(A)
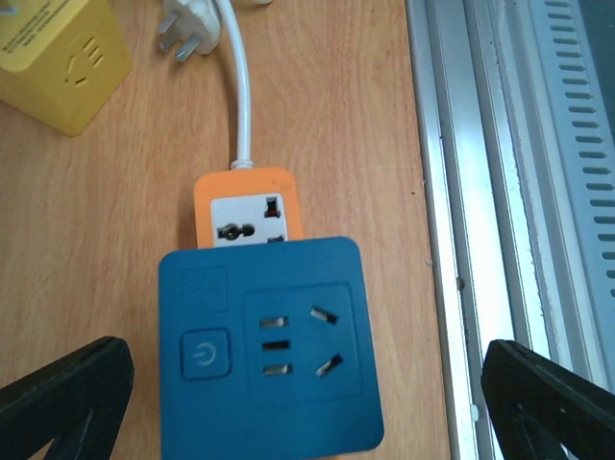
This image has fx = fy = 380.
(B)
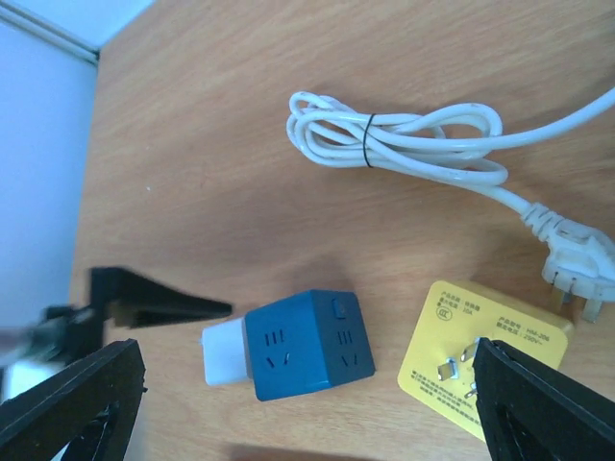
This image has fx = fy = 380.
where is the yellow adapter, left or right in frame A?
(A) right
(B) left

(B)

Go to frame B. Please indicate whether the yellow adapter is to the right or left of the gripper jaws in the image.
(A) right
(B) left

(A)

